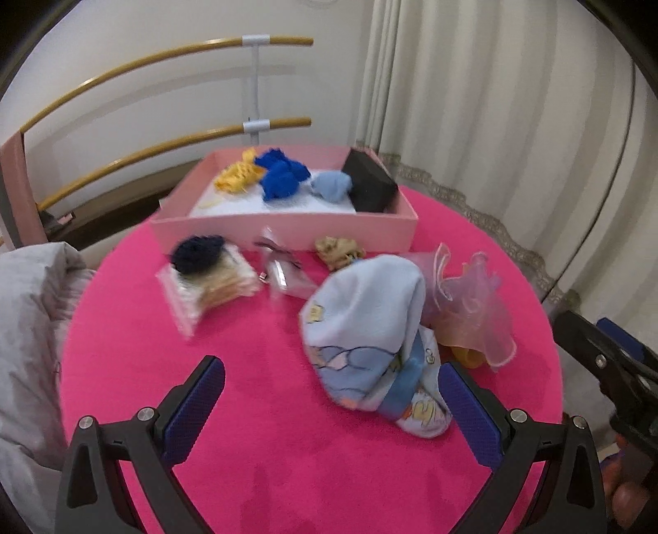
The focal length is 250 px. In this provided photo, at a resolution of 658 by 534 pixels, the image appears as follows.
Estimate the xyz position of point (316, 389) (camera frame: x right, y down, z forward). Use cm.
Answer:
(-0.8, 9.6, 19.8)

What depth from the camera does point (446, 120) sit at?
97.6 cm

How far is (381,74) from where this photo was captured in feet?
3.833

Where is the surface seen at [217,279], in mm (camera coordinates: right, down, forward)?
(-107, 5, 241)

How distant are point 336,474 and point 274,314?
0.160 m

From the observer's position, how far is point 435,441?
165mm

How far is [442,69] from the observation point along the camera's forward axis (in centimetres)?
86.7

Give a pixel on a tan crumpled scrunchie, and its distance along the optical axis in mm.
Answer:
(339, 251), 274 mm

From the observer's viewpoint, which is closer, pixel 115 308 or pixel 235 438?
pixel 235 438

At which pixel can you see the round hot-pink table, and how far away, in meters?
(255, 370), 0.206 meters

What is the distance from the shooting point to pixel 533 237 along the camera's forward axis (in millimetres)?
806

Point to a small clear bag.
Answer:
(284, 275)

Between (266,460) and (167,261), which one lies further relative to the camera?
(167,261)

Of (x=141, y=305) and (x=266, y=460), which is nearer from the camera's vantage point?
(x=266, y=460)

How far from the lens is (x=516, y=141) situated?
0.728 m

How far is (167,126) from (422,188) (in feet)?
5.220

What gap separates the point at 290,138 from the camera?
1.664 meters

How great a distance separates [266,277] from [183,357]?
12.1 centimetres

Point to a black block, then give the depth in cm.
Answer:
(370, 181), 32.0 cm

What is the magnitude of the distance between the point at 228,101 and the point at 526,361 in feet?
5.785

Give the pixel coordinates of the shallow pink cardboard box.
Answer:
[288, 232]

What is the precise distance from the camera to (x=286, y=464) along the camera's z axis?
15.2 cm

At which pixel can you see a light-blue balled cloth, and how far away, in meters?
[331, 187], 0.351 meters
